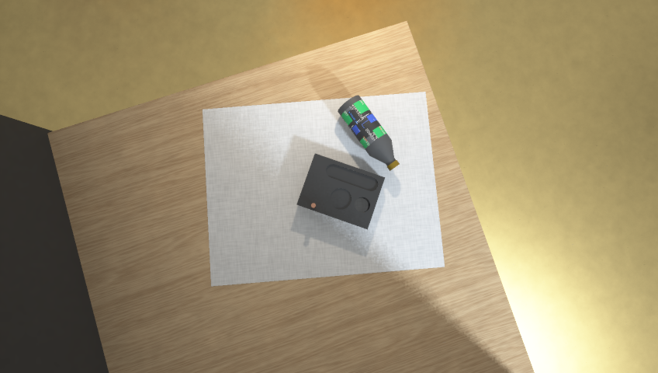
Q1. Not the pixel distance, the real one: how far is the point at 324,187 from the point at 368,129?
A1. 7 inches

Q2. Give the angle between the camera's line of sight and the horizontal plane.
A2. 85°

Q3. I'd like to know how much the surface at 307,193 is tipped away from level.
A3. 0°

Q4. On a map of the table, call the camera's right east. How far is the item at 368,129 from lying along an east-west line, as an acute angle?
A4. 55°

